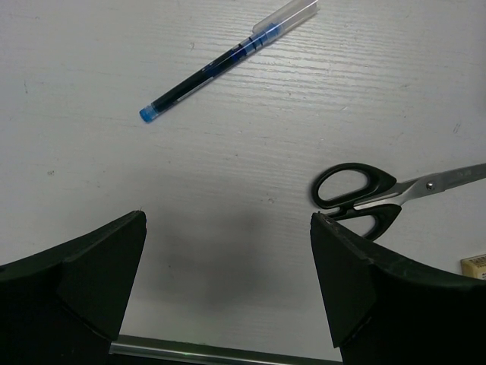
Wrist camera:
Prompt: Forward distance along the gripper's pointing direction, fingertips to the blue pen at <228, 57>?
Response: 11.5 cm

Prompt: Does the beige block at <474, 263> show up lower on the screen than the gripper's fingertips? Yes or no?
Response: yes

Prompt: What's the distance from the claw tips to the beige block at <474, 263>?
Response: 20.4 cm

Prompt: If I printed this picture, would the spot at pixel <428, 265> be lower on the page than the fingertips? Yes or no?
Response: yes

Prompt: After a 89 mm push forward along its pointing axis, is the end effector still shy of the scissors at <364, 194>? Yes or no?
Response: no

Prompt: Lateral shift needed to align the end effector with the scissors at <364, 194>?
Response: 9.8 cm to the right

